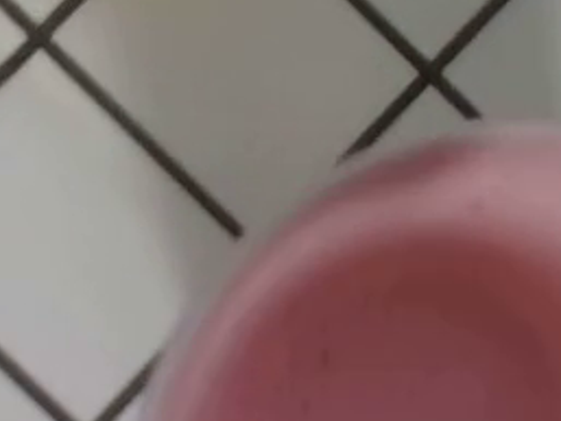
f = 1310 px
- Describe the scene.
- A rounded pink object, blurry and cut off by the frame, fills the lower right of the view. Behind it is a surface of pale tiles with dark grout lines running diagonally.
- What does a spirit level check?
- It checks whether a surface is horizontal or vertical.
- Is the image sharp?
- No, the image is soft and blurry, especially in the foreground.
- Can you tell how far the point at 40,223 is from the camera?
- 251 mm
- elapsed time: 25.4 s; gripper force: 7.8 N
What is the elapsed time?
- 25.4 s
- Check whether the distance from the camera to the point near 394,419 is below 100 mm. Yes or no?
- no
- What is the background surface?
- It is a surface of whitish tiles separated by dark grout lines.
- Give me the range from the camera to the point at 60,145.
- 251 mm
